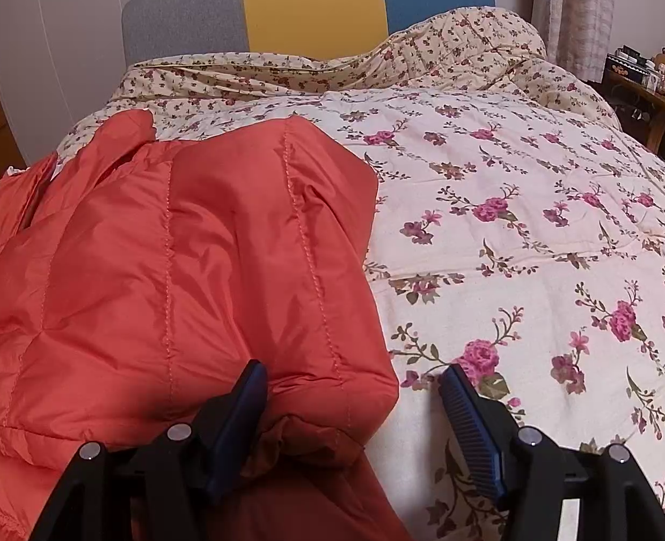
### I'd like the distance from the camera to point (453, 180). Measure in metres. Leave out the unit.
0.222

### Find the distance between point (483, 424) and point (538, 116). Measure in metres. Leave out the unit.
0.397

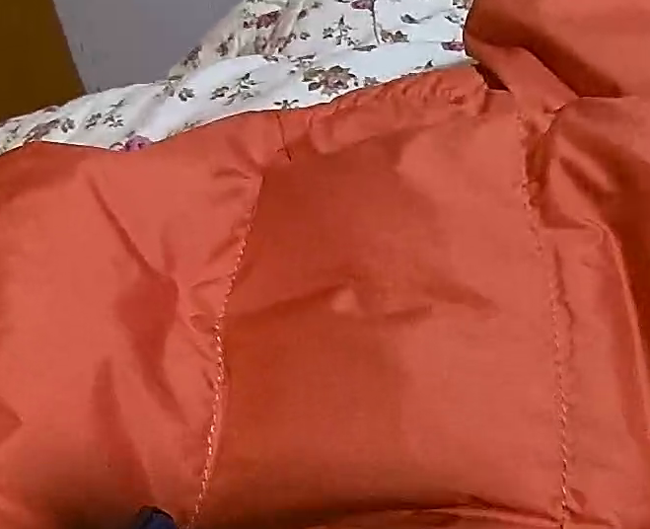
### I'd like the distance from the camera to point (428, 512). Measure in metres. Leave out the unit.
0.089

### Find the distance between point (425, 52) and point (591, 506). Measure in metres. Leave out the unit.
0.277

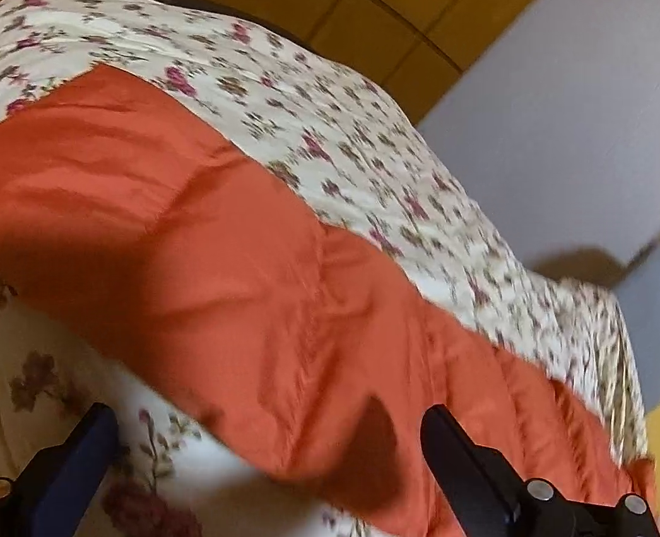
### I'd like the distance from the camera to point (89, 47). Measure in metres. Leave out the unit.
0.204

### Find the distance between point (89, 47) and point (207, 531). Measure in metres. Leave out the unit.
0.296

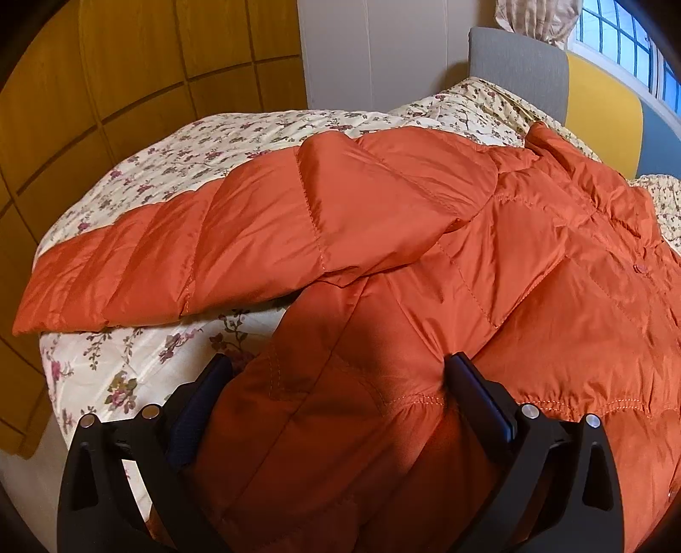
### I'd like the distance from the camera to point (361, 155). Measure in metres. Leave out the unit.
0.159

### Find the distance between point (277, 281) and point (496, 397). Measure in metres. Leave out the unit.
0.093

